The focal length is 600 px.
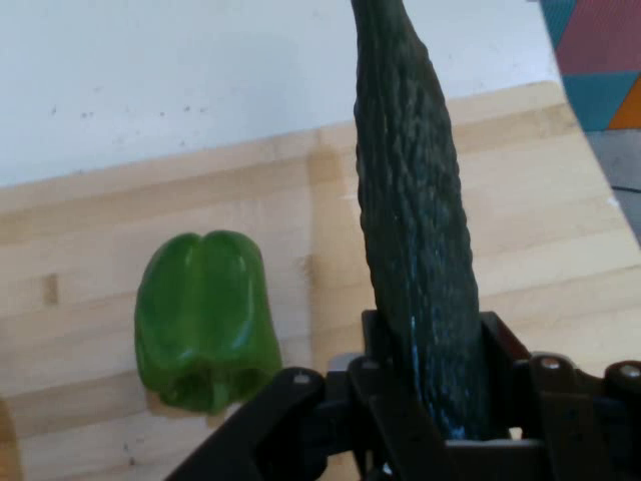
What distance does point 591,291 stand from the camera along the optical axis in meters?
0.342

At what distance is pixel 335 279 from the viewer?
0.354 meters

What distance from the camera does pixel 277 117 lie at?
1.415 feet

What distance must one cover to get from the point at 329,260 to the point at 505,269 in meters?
0.102

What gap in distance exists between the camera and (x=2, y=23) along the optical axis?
1.601 feet

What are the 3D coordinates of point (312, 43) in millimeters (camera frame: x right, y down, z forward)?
(-6, -150, 463)

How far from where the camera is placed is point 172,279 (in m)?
0.293

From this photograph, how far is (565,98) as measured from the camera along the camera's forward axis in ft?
1.322

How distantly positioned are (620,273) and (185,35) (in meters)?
0.350

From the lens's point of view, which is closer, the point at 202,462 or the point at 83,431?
the point at 202,462

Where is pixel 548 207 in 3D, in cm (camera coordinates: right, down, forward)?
(13.7, -1.9, 36.6)

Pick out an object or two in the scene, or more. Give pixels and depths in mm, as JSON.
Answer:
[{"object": "cucumber", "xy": [417, 241], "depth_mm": 159}, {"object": "pepper", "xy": [204, 321], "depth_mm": 280}]

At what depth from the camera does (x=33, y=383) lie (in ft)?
1.096

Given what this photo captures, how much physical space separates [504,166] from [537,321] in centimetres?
10.1

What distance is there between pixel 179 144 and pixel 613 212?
0.930 feet

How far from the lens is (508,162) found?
38.2 centimetres

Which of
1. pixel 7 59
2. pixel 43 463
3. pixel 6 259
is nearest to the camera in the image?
pixel 43 463

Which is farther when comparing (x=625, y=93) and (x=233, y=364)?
(x=625, y=93)
